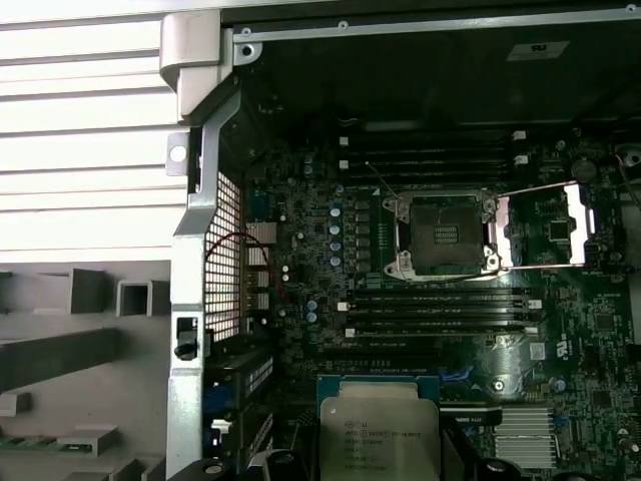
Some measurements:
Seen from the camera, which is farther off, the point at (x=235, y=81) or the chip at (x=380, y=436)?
point at (x=235, y=81)
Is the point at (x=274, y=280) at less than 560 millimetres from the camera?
Yes
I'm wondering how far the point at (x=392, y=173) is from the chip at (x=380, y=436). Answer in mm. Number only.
238
